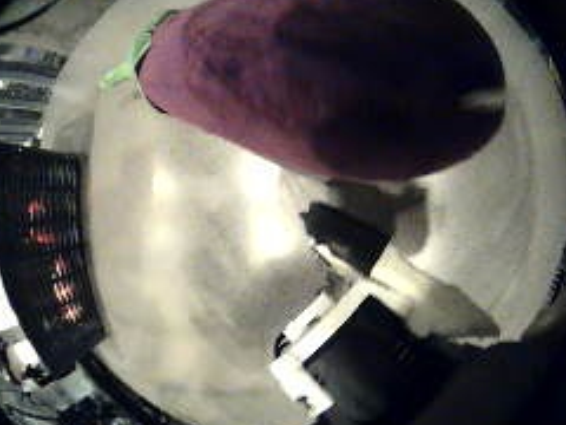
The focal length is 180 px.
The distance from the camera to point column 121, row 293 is 13.7 centimeters.
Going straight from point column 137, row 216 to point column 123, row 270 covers 7.0 centimeters.
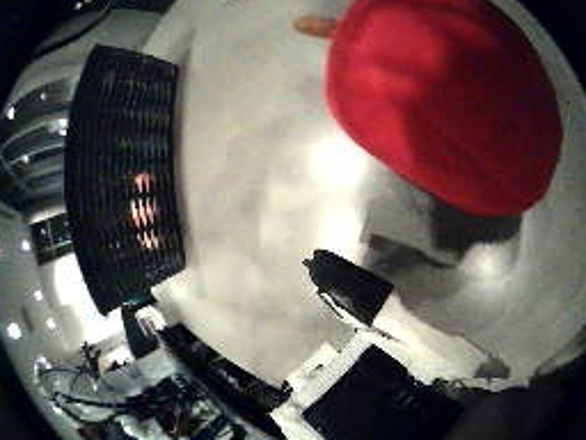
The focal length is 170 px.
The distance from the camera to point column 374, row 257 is 8.9 centimeters.
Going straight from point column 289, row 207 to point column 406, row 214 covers 6.9 centimeters.
